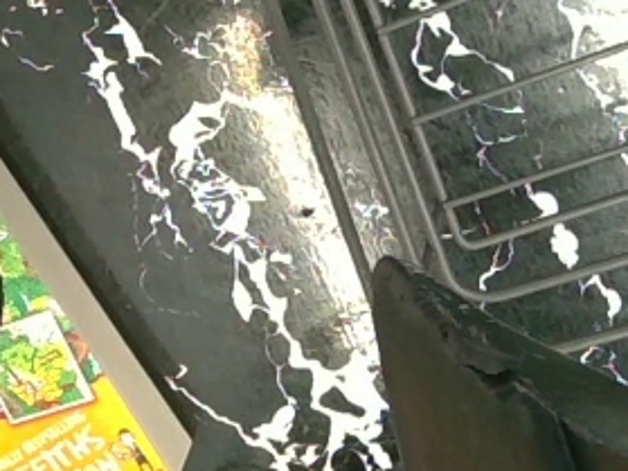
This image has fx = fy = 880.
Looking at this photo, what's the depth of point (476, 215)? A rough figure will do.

roughly 0.32 m

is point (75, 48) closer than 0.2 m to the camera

no

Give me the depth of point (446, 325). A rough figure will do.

roughly 0.11 m

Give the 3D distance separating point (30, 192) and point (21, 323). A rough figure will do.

roughly 0.05 m

